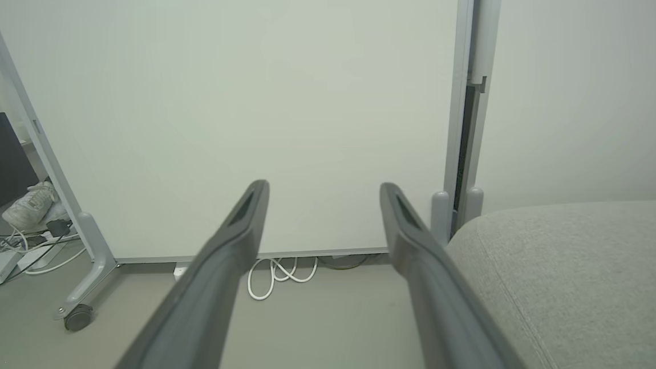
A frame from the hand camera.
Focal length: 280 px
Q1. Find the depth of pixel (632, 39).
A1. 495 millimetres.

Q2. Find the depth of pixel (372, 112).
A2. 589 millimetres.

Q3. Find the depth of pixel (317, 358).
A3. 590 millimetres.

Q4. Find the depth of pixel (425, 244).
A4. 79 millimetres.

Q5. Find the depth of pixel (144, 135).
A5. 634 millimetres.

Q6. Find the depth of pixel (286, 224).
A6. 733 millimetres.

